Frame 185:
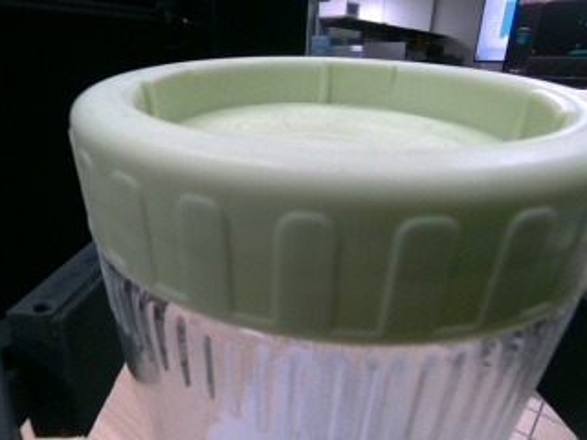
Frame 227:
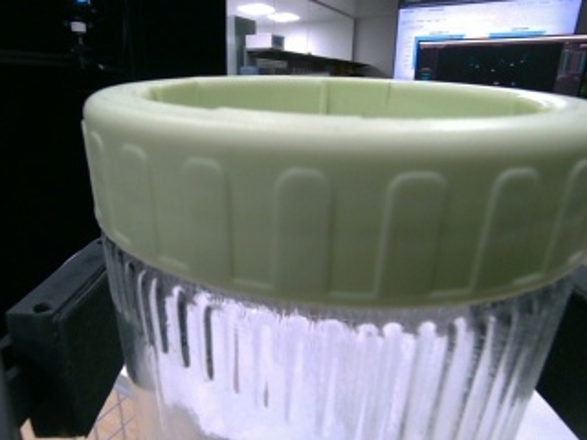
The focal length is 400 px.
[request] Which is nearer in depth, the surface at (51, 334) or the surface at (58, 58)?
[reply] The surface at (51, 334) is nearer.
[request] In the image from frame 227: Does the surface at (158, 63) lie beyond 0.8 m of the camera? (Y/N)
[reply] Y
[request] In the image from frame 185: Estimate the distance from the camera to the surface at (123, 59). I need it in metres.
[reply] Estimated at 1.20 m.
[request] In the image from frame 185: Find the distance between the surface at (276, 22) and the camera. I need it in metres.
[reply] Depth: 1.30 m.
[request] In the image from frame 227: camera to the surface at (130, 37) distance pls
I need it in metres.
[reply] It's about 1.28 m away.
